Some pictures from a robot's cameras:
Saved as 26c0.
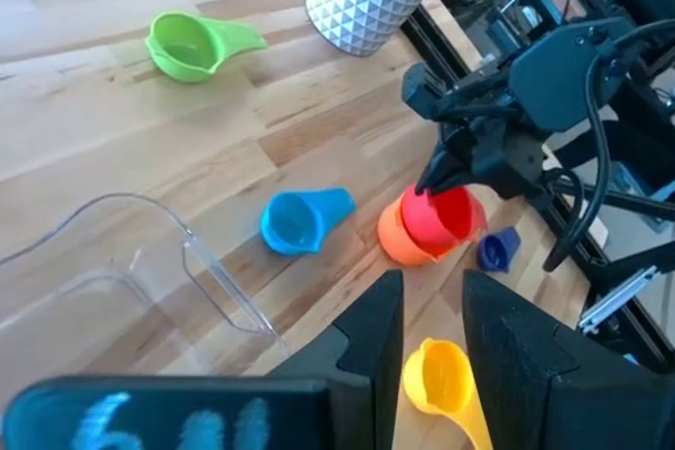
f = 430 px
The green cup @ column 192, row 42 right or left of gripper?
left
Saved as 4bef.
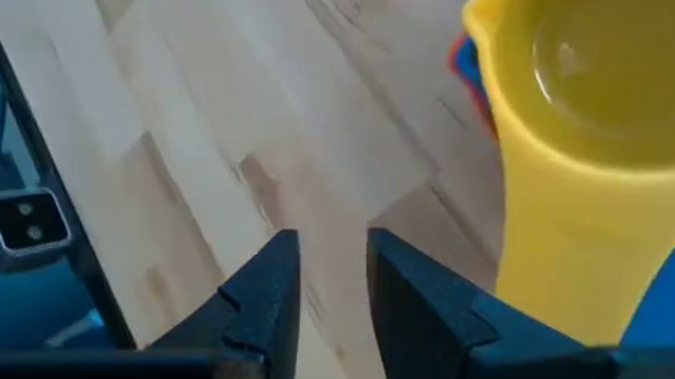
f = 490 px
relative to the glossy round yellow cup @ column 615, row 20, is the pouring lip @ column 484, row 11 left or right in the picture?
left
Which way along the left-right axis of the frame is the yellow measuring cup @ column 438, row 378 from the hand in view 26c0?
right
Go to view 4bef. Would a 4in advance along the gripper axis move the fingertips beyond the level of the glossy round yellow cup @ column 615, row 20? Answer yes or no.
Yes
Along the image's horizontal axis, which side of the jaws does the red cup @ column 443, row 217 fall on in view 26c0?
right
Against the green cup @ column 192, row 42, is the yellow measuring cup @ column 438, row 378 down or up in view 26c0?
down
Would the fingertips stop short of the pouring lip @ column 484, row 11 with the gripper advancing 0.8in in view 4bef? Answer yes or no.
Yes
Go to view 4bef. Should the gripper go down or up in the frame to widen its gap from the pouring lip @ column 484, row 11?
down
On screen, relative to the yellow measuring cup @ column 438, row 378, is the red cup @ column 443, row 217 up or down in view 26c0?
up
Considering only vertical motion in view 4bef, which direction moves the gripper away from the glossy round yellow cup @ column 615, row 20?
down
